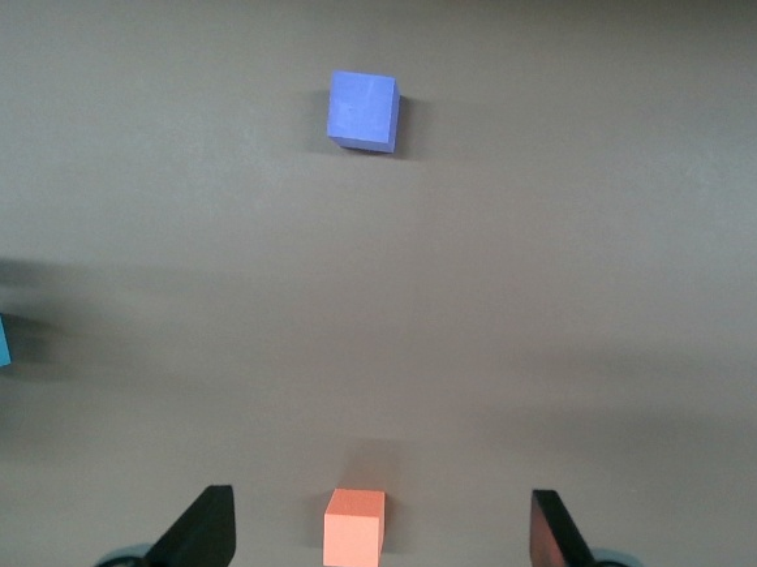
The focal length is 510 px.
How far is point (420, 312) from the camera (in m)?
0.561
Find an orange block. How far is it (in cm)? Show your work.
Pixel: (352, 528)
Edges: (323, 526), (385, 530)
Apparent size = √((385 - 323)² + (530 - 526)²) = 62 px
Actual size ≈ 6.8 cm
Depth = focal length × actual size / apparent size = 510 × 6.8 / 62 = 55.9 cm
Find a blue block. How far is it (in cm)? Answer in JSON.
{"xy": [0, 343], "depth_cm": 58.0}
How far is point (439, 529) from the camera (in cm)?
60.3
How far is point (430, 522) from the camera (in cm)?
60.2
